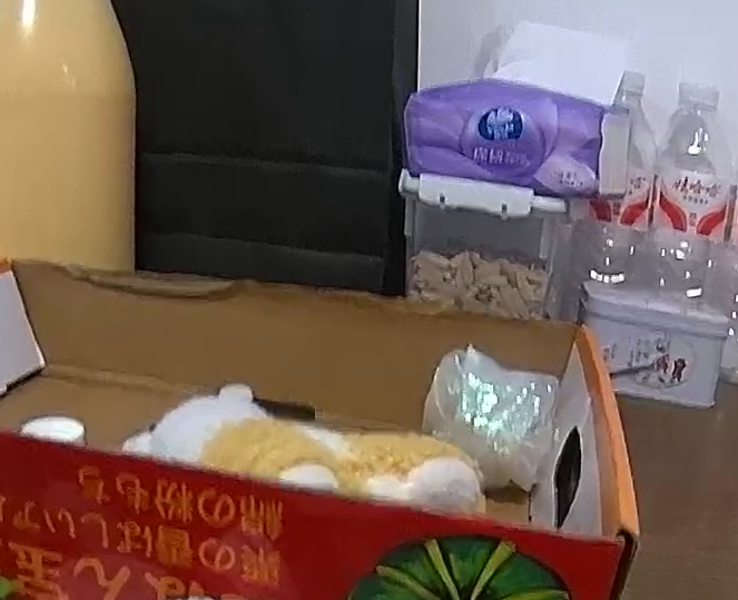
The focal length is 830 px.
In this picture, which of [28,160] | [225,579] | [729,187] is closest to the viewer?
[225,579]

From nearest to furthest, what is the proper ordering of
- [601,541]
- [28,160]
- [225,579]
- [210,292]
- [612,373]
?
1. [601,541]
2. [225,579]
3. [210,292]
4. [28,160]
5. [612,373]

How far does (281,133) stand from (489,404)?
31.9 centimetres

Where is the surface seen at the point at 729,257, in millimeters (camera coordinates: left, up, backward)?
(-283, 43, -607)

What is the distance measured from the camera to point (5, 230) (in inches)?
19.35

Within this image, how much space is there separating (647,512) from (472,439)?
0.342ft

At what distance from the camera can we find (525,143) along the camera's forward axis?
1.738 ft

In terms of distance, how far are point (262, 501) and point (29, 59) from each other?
0.39m

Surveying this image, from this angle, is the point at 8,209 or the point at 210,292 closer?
the point at 210,292

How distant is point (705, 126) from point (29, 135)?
50.1 centimetres

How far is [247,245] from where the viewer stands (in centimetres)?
61.4

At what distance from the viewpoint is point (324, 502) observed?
199 millimetres

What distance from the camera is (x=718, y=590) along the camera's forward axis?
308 millimetres

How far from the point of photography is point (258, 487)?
7.93 inches

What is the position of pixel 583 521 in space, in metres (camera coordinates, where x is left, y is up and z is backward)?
(-0.068, -0.065, -0.244)

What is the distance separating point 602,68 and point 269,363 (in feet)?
1.09

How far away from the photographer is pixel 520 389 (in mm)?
354

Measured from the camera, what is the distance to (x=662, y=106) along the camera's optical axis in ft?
2.10

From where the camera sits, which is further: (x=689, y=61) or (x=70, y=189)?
(x=689, y=61)

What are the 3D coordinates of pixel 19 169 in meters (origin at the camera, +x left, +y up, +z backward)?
(0.215, 0.089, -0.485)

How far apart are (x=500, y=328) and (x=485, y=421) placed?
0.08 m

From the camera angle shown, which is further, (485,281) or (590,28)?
(590,28)

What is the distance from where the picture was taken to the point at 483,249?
22.12 inches
